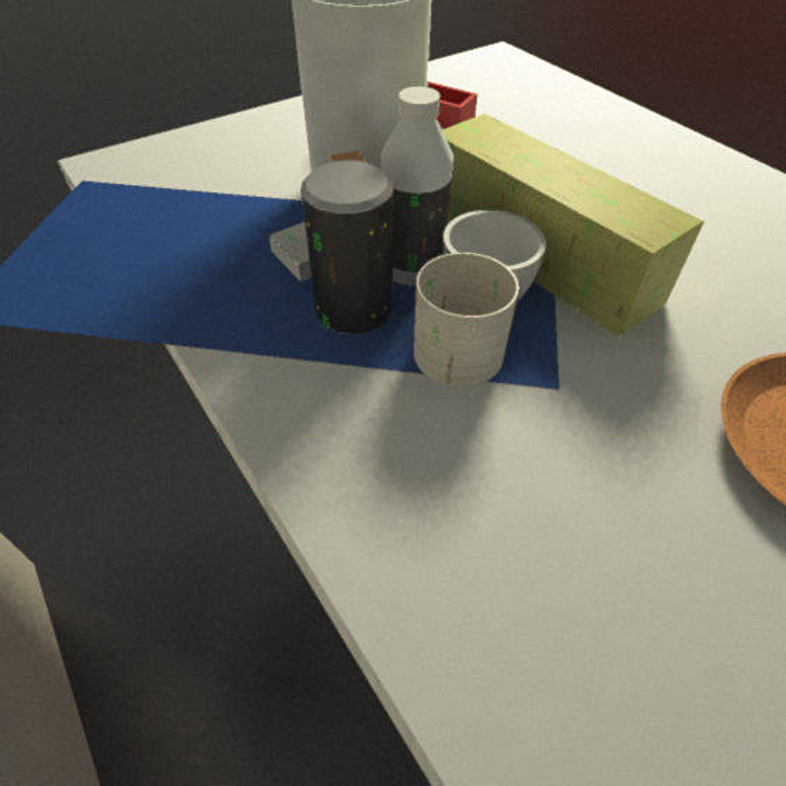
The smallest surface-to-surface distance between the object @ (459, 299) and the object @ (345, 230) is 3.0 centimetres.
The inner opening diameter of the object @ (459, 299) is 7.0 centimetres.
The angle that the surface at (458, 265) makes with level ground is 90°.
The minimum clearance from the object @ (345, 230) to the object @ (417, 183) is 2.1 centimetres.
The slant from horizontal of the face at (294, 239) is 0°.
